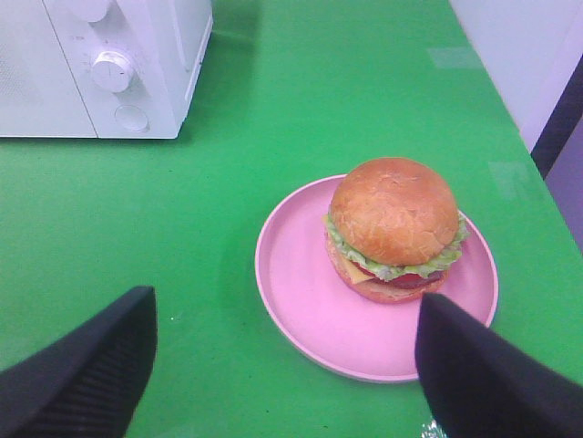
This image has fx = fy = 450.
need distance the surface at x=289, y=397 to the pink plate seen at x=300, y=273 0.10 m.
From this vantage point, how far off is the pink plate seen at x=300, y=273? 0.40 m.
Estimate depth: the burger seen at x=393, y=228. 0.32 m.
